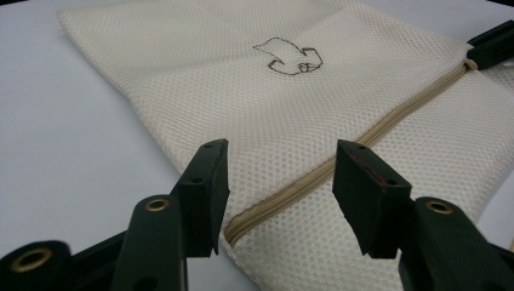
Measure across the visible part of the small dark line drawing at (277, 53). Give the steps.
Actual size ≈ 7.2 cm
Edges: (253, 46), (319, 67)
Size in pixels = sqrt((319 - 253)^2 + (67 - 46)^2) = 69 px
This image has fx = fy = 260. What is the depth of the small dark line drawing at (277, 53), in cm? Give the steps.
Depth = focal length * actual size / size in pixels = 260 * 7.2 / 69 = 27.1 cm
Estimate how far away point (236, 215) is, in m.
0.14
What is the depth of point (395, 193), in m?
0.07
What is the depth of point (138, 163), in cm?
17.5
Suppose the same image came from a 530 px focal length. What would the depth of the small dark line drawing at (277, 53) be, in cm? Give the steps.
Depth = focal length * actual size / size in pixels = 530 * 7.2 / 69 = 55.3 cm
